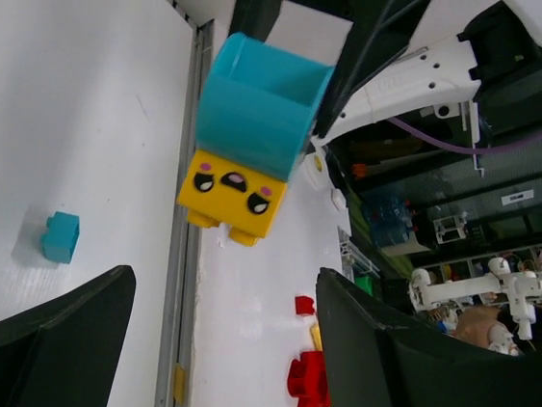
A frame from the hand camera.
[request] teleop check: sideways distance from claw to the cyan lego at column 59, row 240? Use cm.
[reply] left by 13.4 centimetres
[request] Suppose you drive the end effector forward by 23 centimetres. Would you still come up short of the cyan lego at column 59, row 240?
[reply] no
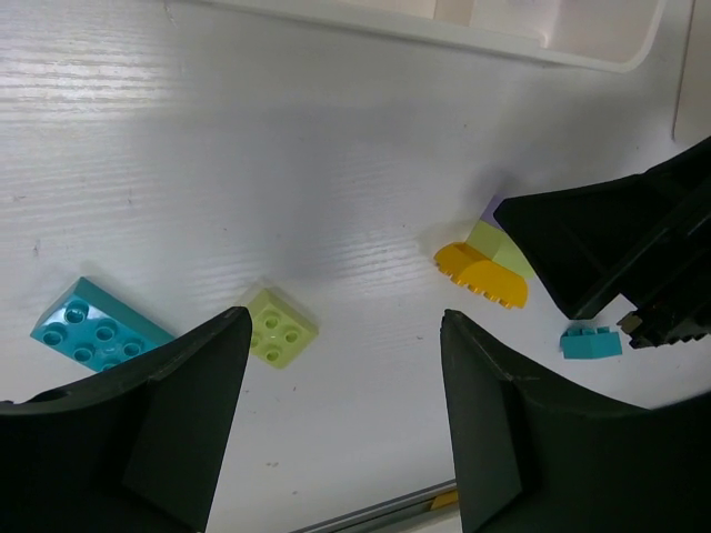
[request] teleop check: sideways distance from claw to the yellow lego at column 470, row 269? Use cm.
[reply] right by 7.5 centimetres
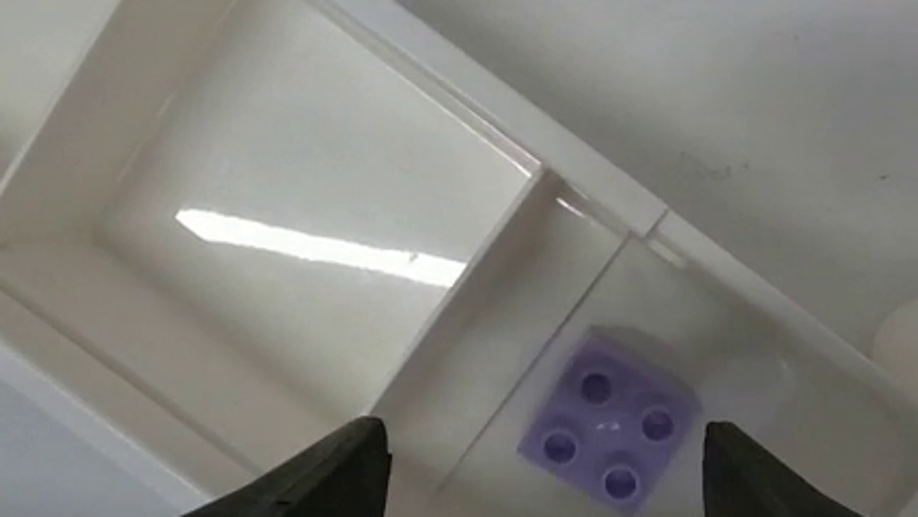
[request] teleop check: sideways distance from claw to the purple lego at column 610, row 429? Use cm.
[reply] right by 1.4 centimetres
